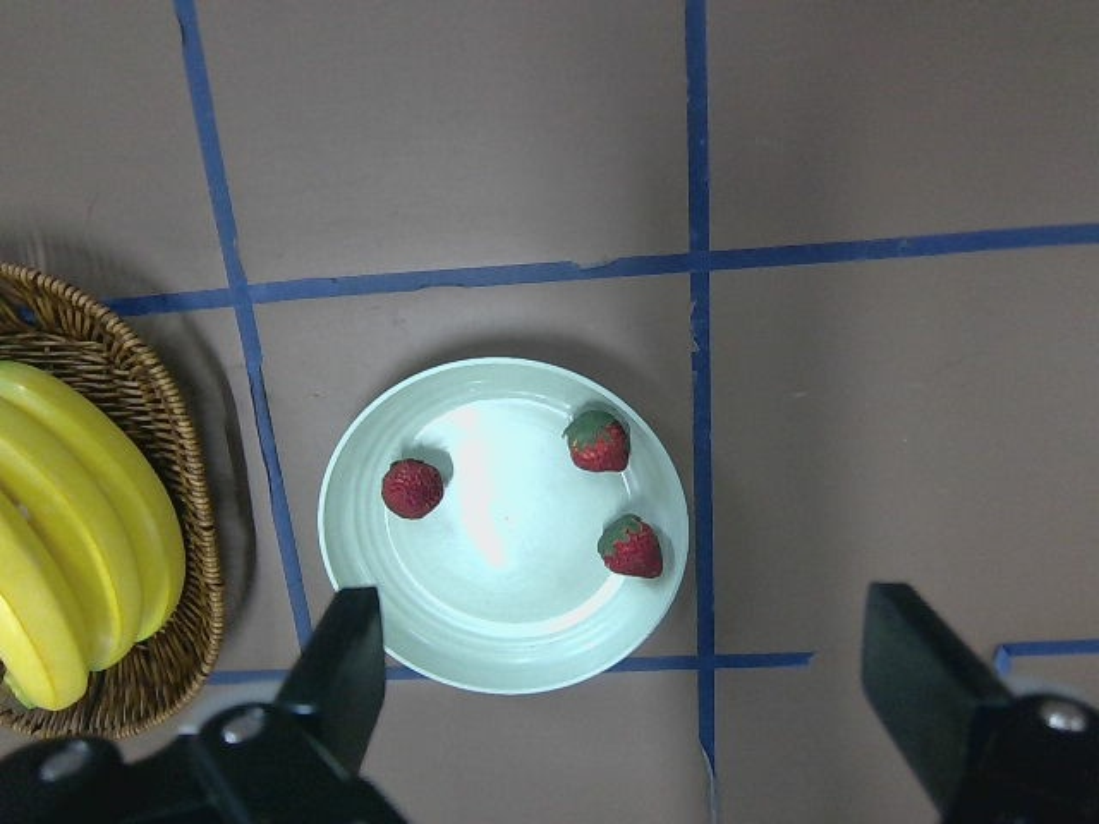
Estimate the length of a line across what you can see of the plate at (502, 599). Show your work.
Actual size: about 19.3 cm
Edge pixels: (394, 386), (617, 661)
Size in the image = sqrt((617 - 394)^2 + (661 - 386)^2) = 354 px
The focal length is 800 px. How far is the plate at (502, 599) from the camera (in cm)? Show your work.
Depth = focal length * actual size / size in the image = 800 * 19.3 / 354 = 43.6 cm
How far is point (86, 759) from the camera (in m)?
0.09
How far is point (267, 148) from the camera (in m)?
0.39
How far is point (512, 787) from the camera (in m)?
0.51
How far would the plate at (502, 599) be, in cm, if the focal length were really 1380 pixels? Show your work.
Depth = focal length * actual size / size in the image = 1380 * 19.3 / 354 = 75.2 cm
